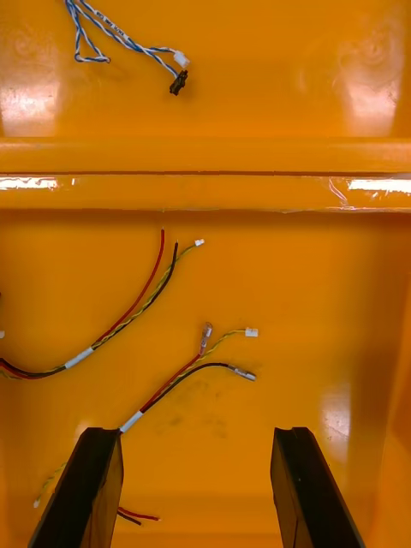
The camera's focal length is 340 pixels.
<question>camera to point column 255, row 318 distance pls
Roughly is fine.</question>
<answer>Close to 24 centimetres.</answer>
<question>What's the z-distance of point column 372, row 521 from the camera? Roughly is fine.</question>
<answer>Estimated at 28 centimetres.</answer>
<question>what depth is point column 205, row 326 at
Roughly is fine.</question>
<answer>Roughly 24 centimetres.</answer>
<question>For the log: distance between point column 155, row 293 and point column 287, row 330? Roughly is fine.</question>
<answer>The distance is about 10 centimetres.</answer>
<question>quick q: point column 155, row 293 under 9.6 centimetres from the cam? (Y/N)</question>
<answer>N</answer>
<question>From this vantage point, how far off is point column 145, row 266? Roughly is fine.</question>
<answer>Around 23 centimetres.</answer>
